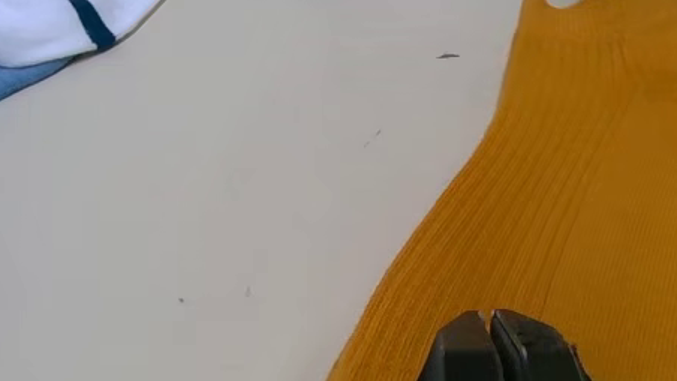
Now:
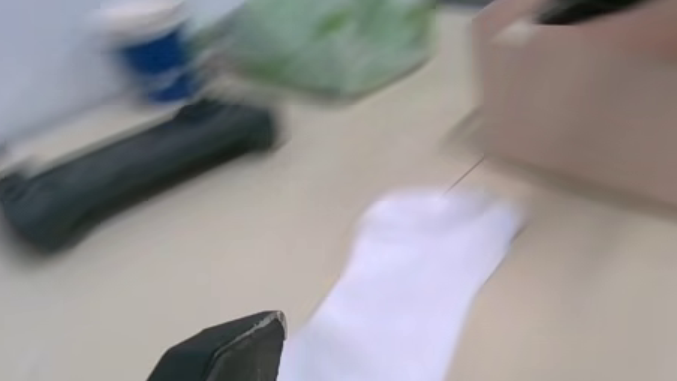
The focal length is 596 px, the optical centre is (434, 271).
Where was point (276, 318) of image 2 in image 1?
on the gripper
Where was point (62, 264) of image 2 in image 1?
out of view
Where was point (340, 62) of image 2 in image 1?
out of view
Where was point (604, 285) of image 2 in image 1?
out of view
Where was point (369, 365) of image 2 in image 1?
out of view
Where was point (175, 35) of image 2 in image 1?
out of view
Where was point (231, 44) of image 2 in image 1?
out of view
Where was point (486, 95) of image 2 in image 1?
out of view
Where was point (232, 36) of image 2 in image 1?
out of view
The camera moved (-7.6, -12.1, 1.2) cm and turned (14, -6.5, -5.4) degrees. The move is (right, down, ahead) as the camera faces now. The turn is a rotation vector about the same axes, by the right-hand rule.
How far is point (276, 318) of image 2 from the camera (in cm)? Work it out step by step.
Same point in image 1: it moves with the camera, so can't triangulate
Depth by eye ≈ 9.9 cm
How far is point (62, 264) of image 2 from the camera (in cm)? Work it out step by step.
Same point in image 1: out of view, so can't triangulate
Depth by eye ≈ 39.2 cm
